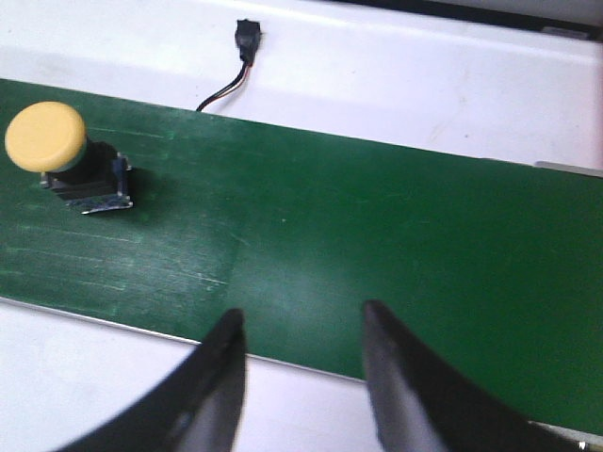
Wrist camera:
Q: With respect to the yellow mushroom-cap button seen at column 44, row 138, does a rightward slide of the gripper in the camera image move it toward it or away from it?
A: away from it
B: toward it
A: A
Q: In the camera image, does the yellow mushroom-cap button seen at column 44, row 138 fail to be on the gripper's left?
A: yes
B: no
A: B
